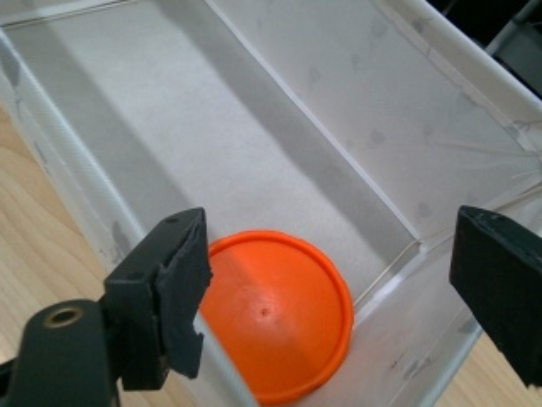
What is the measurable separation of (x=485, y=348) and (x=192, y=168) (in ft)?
1.150

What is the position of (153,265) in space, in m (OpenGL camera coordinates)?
(-0.022, -0.012, -0.071)

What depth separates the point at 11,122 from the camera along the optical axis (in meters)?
0.360

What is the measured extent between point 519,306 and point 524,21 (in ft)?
5.273

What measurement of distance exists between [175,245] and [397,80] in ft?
1.041

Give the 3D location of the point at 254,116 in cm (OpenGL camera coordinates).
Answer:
(-1.8, 10.0, -42.4)

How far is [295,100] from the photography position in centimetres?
44.6

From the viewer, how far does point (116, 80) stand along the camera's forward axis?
40.5 centimetres

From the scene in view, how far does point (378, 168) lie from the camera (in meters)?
0.403

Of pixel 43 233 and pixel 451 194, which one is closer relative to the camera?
pixel 43 233

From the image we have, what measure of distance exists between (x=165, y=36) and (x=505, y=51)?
138.8 cm

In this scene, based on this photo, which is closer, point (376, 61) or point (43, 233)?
point (43, 233)

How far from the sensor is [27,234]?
318 mm

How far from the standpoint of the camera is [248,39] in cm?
46.9

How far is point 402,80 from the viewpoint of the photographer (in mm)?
332

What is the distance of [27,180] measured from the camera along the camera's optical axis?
1.110 ft

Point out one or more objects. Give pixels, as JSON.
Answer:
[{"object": "orange round plastic disc", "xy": [280, 312]}]
